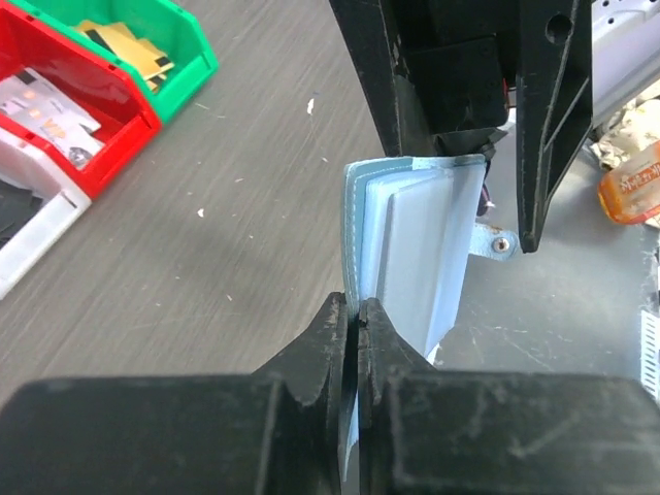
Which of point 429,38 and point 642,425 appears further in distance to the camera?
point 429,38

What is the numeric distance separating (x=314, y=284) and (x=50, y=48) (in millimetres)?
372

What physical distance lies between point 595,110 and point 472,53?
76.4 centimetres

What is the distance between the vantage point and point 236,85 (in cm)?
61.3

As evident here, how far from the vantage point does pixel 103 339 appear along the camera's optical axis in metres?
0.438

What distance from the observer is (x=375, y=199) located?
131mm

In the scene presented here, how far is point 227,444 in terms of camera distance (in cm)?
3.2

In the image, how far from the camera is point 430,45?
19.6 cm

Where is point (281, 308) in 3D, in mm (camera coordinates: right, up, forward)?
(-54, -69, 506)

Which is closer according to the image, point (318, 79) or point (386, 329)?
point (386, 329)

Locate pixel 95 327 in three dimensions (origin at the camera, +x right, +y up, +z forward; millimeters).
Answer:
(-225, -77, 440)

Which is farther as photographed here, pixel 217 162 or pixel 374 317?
pixel 217 162

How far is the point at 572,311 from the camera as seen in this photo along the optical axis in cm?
64.5

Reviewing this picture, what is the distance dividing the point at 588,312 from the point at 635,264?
17.1 cm

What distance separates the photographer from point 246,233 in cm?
53.0

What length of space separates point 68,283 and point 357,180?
0.418m

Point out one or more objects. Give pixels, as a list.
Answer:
- metal snap [501, 244]

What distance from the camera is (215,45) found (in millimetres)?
628
